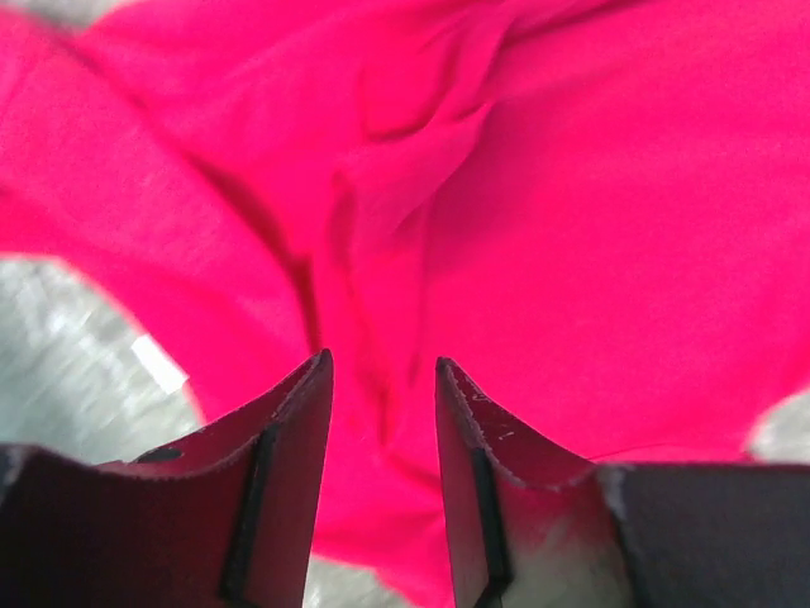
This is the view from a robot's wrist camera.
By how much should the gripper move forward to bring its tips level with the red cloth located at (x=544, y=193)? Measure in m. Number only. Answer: 0.079
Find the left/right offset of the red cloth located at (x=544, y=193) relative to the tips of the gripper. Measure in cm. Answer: right by 6.1
